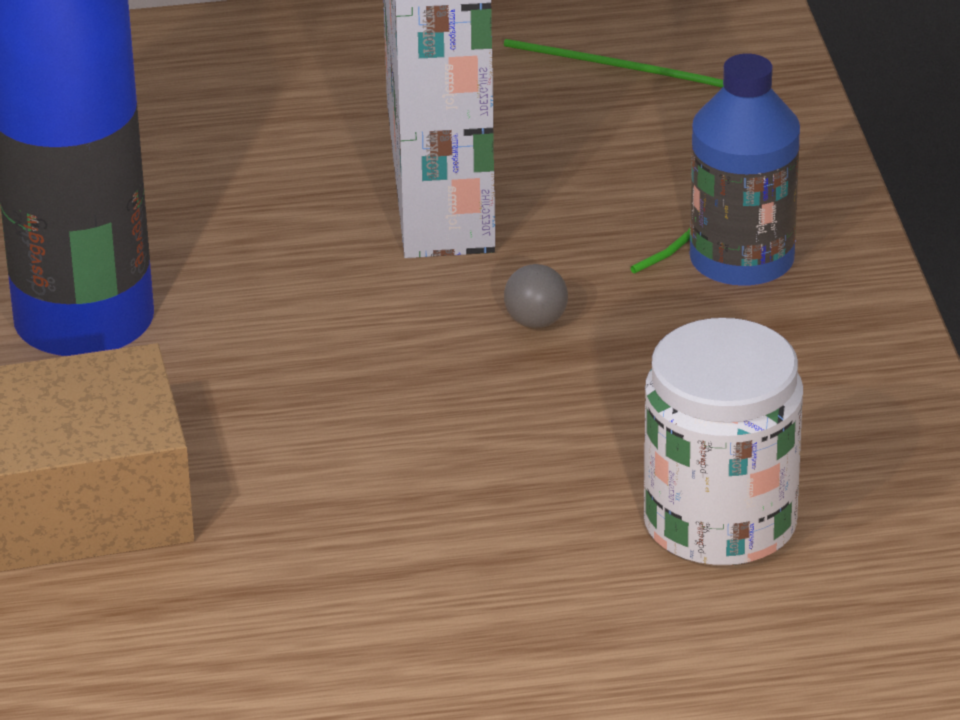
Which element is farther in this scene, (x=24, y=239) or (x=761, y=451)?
(x=24, y=239)

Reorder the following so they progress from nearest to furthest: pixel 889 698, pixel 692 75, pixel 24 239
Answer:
1. pixel 889 698
2. pixel 24 239
3. pixel 692 75

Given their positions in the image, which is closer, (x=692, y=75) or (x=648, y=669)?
(x=648, y=669)

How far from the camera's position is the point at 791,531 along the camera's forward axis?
2.17 meters

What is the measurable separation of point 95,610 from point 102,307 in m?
0.25

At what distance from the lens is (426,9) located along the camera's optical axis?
230.2 centimetres

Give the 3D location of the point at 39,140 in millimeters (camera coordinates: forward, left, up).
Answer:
(2240, 260, 130)

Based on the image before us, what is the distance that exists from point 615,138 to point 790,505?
437 millimetres

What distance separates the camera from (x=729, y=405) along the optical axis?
2092mm

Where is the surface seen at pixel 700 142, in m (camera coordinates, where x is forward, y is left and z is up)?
(2.339, -0.136, 0.134)

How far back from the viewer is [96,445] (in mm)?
2148

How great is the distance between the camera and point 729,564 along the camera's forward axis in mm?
2156

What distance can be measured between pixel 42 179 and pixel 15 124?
0.126 ft

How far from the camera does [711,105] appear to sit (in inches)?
92.15

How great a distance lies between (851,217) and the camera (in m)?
2.44

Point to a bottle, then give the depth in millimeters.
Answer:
(744, 178), 2334 millimeters

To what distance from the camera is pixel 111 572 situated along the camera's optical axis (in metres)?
2.17

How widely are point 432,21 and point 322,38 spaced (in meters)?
0.33
